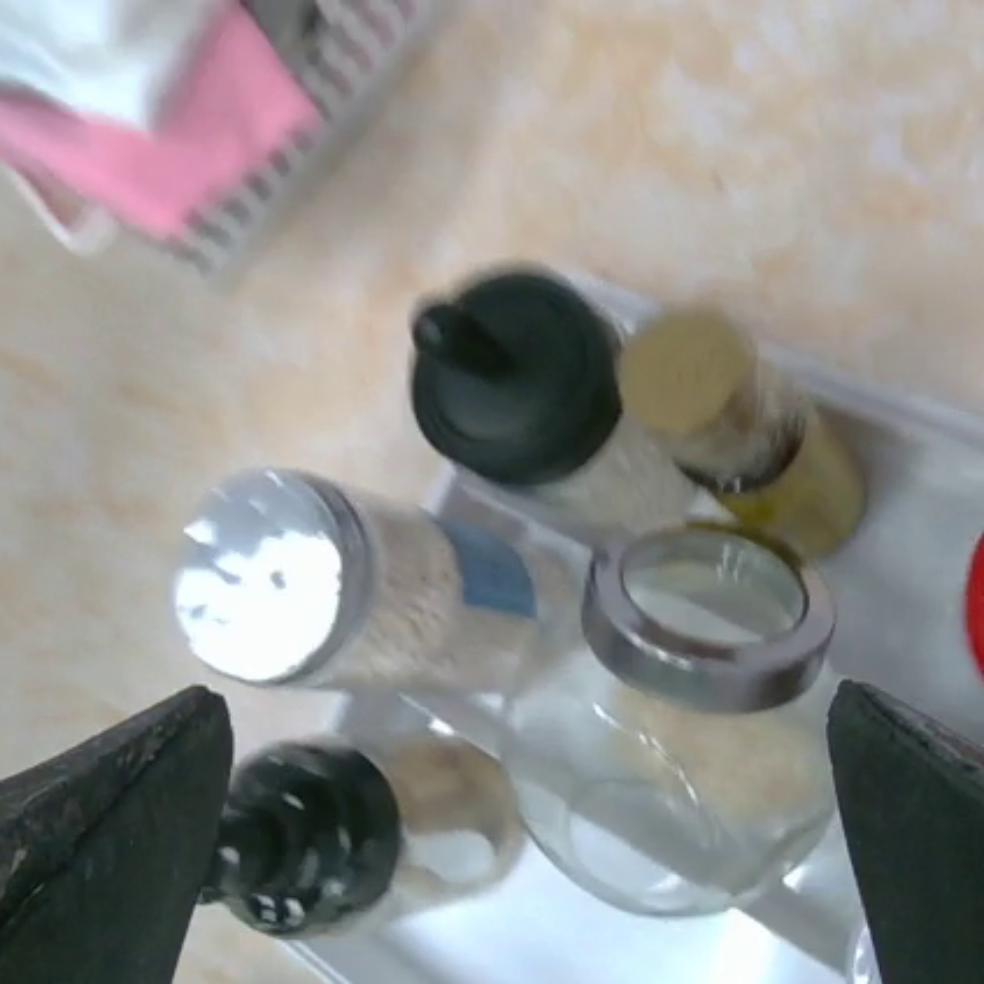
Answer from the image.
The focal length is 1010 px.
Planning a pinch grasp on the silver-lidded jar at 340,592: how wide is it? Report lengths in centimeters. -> Maybe 5.5 centimeters.
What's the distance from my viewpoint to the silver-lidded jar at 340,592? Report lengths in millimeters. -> It's roughly 254 millimeters from the lens.
